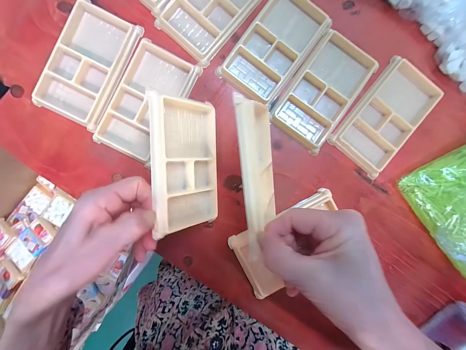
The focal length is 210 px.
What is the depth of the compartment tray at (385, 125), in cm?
25.8
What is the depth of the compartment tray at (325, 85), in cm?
25.5
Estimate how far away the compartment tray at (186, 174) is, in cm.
21.8
